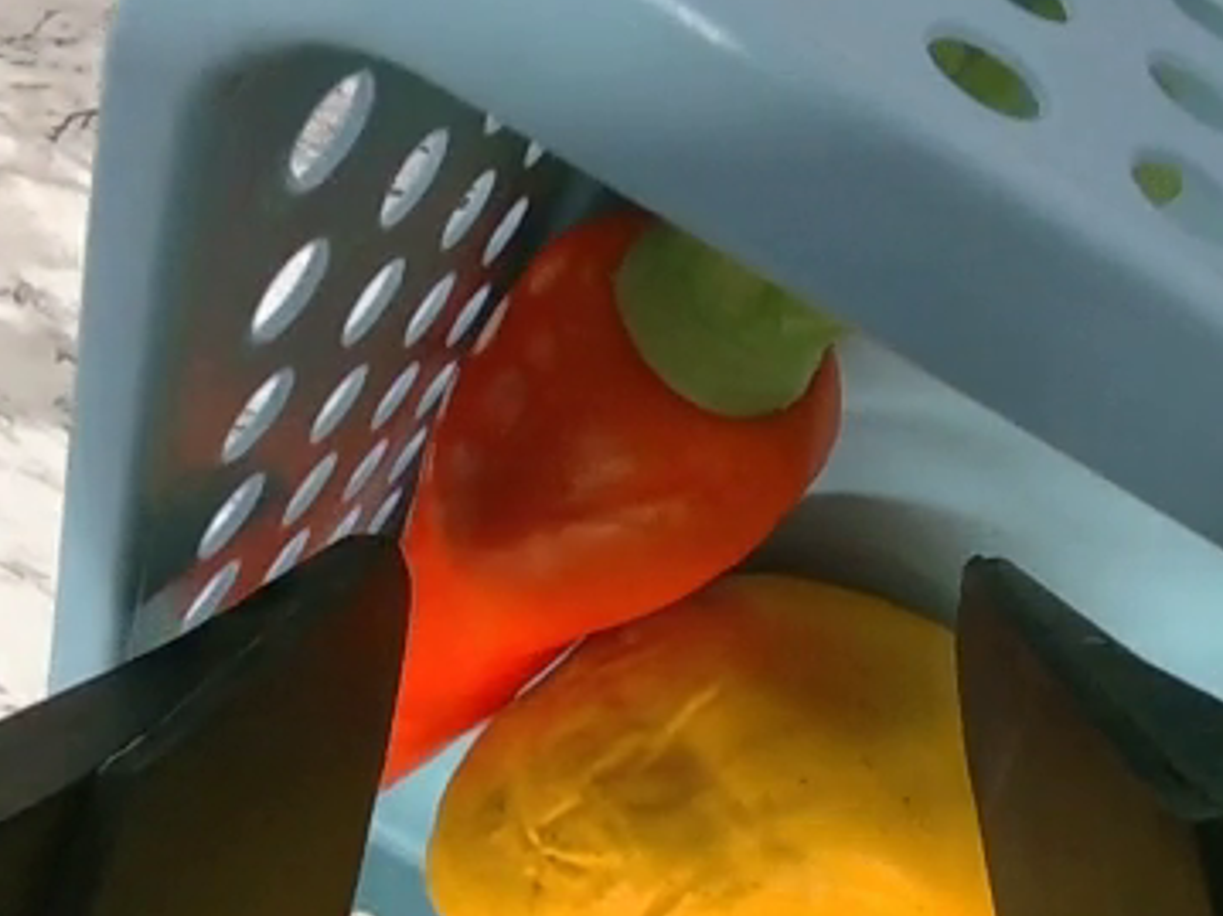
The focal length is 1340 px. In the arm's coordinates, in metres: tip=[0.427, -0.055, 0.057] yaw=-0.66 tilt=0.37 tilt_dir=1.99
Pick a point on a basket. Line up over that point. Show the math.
Basket: pixel (1221, 301)
Spot straight below the gripper: (687, 553)
Error right in the picture ≈ 0.045 m
Error up in the picture ≈ 0.071 m
Picture right, in the arm's axes = (cos(yaw), sin(yaw)) = (cos(-0.66), sin(-0.66)) = (0.790, -0.613)
Picture up, in the arm's axes = (-sin(yaw), cos(yaw)) = (0.613, 0.790)
Move = error right · picture right + error up · picture up = 0.045 · (0.790, -0.613) + 0.071 · (0.613, 0.790) = (0.079, 0.029) m
Target = tip + move = (0.427, -0.055) + (0.079, 0.029) = (0.506, -0.026) m
Length of the move = √(0.079² + 0.029²) = 0.084 m
Lined up before moving (within 0.02 m)? 0.084 ≥ 0.02, so no
